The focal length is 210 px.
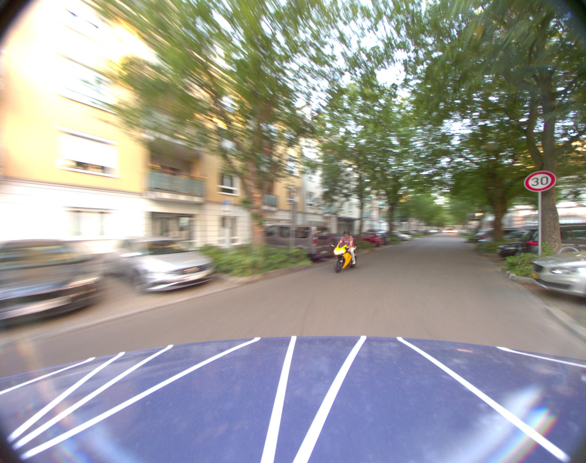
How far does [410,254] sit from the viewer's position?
14838 mm

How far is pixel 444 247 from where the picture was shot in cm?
1931

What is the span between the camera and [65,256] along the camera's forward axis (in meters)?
6.04

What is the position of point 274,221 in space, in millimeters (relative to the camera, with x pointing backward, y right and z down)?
(-17510, -1707, -1010)

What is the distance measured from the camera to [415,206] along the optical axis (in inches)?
1299

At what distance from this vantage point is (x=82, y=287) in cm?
425

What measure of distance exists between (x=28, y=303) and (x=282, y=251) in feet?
26.3

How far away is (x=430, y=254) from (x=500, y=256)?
172 inches

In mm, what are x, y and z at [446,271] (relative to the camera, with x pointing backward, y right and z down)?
(-8720, 6472, 1578)

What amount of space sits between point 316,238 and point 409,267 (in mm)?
4541

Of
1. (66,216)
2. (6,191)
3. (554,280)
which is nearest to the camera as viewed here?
(554,280)

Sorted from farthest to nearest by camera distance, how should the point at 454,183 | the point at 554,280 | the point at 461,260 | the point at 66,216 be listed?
the point at 454,183 → the point at 461,260 → the point at 66,216 → the point at 554,280

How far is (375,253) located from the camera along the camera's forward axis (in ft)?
53.6

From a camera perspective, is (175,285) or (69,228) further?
(69,228)

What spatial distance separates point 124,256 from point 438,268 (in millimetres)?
12241

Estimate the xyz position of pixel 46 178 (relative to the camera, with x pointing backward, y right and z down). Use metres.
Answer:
(-7.61, -9.15, -2.06)

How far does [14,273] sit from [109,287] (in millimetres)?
1983

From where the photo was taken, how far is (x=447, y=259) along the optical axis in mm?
11788

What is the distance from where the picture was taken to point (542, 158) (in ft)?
21.6

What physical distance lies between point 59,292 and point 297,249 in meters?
8.09

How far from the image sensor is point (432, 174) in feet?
48.7

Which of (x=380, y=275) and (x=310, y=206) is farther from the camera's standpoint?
(x=310, y=206)

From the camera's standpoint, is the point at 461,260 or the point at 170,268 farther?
the point at 461,260
